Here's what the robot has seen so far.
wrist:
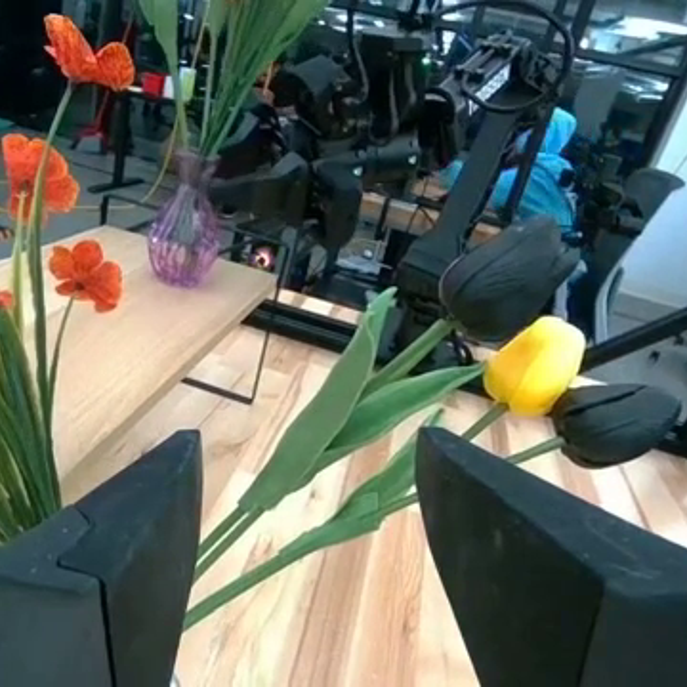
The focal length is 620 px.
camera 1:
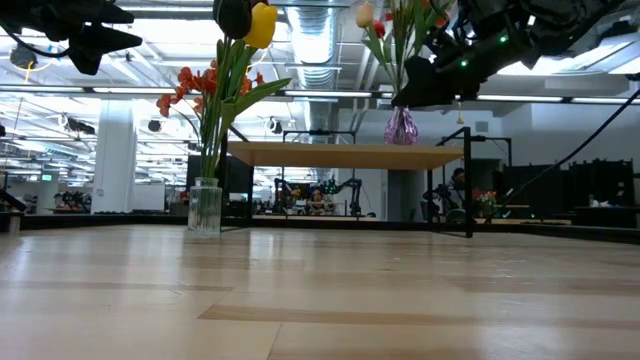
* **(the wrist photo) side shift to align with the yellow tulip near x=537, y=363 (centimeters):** right: 11
